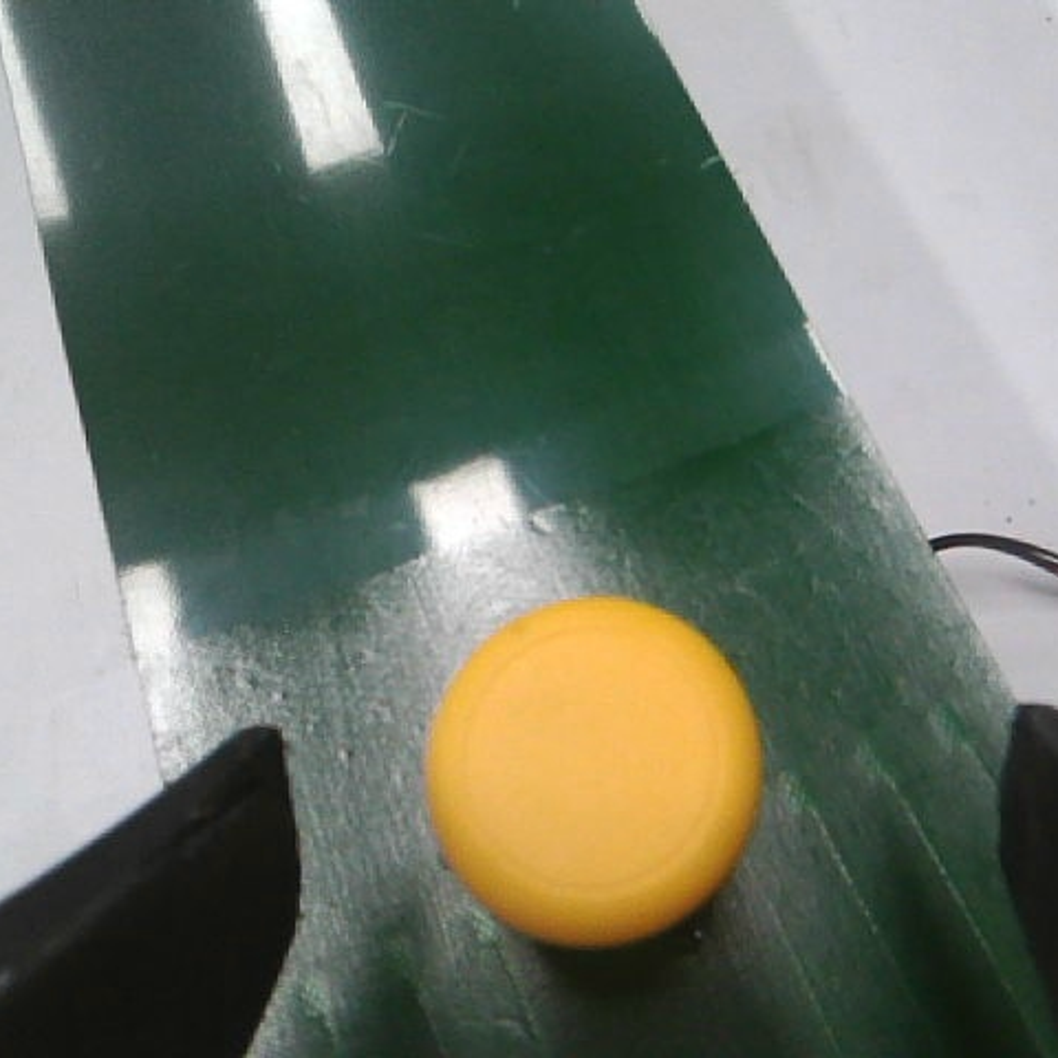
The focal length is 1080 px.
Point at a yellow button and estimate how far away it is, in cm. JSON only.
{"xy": [596, 743], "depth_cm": 12.7}
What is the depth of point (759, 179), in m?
0.33
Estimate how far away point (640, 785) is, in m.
0.12
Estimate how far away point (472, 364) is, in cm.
22.4
